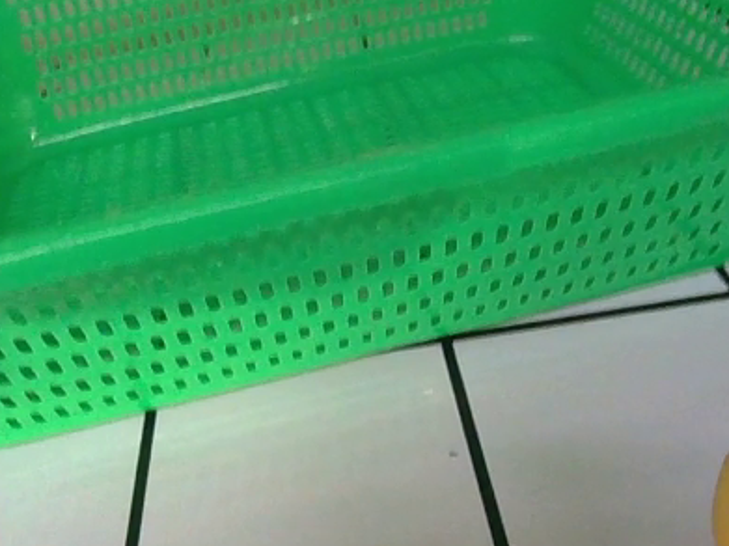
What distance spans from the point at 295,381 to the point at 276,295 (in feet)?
0.171

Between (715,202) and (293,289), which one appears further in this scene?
(715,202)

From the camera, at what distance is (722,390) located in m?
0.226

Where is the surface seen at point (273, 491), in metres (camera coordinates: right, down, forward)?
(-0.027, 0.063, 0.216)

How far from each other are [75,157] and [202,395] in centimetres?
17.8

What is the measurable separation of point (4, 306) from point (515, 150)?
0.126 metres

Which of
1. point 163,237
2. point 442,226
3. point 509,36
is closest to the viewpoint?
point 163,237

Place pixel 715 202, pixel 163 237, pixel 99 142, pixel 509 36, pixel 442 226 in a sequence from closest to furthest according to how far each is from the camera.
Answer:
pixel 163 237
pixel 442 226
pixel 715 202
pixel 99 142
pixel 509 36

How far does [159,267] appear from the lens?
0.594 ft

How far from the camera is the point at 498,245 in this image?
0.211m

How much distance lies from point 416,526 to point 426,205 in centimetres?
8.6

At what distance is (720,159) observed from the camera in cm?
20.5

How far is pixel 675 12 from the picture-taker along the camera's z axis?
306 mm

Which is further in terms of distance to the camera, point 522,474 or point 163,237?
point 522,474

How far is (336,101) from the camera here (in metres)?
0.371

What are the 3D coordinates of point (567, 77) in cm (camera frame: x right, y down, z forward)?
(10.1, -9.8, 36.6)

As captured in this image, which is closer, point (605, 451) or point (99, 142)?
point (605, 451)

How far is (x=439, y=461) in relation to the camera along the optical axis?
0.218 metres

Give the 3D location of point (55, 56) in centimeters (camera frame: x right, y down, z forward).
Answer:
(-15.5, -10.8, 35.5)

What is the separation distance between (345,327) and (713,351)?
0.116 metres

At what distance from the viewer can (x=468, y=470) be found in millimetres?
215

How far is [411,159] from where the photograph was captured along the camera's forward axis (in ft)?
0.528

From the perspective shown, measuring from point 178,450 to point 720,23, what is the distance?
0.824 feet
